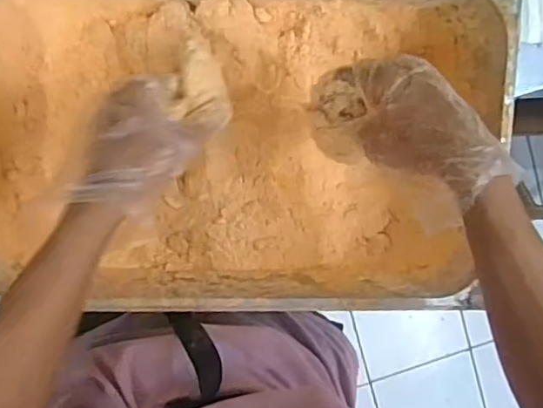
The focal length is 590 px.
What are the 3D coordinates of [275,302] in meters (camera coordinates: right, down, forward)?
(0.004, 0.093, 0.558)

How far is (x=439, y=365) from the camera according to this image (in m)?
1.775

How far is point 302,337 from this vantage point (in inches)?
23.11

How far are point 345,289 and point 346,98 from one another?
0.193m

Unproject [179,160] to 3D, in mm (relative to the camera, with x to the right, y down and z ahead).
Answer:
(-74, -35, 474)

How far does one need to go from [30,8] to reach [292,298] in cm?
40.0

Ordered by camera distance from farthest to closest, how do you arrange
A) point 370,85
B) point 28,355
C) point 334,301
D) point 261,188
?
point 261,188, point 334,301, point 370,85, point 28,355

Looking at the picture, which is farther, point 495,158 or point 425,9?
point 425,9

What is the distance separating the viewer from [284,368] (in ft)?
1.666

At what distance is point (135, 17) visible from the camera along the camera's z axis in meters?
0.614

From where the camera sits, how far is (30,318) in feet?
1.328

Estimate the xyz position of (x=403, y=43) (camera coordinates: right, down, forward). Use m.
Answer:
(0.147, -0.179, 0.659)

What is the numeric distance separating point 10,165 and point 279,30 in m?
0.321

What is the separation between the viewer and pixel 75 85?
630 millimetres

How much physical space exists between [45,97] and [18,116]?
35 mm

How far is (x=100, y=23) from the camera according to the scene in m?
0.626

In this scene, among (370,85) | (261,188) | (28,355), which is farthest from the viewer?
(261,188)

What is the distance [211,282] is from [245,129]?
0.158 meters

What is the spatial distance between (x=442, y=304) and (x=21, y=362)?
1.263ft

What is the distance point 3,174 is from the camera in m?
0.620

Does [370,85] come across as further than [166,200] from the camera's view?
No

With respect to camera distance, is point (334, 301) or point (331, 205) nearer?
point (334, 301)

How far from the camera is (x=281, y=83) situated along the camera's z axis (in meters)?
0.619
